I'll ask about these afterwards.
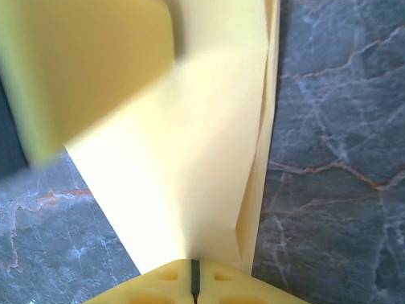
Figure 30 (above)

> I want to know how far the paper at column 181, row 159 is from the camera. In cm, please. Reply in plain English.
Somewhere near 8.5 cm.
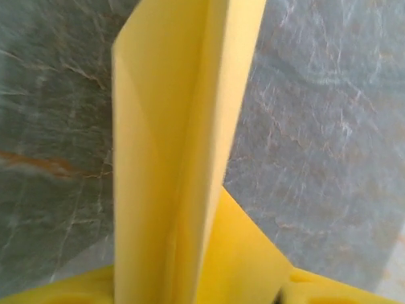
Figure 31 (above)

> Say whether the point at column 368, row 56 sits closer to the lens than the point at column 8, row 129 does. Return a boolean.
false
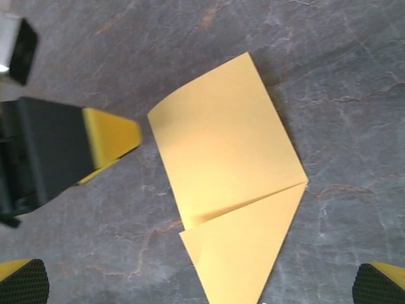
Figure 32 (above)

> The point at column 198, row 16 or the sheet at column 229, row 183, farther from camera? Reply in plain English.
The point at column 198, row 16 sits farther back.
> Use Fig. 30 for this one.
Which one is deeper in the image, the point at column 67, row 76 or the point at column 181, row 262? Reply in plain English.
Probably the point at column 181, row 262.
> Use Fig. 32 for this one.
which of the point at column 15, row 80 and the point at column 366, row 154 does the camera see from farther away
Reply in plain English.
The point at column 15, row 80 sits farther back.
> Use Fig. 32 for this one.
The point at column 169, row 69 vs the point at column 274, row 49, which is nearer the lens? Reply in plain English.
The point at column 274, row 49 is closer.
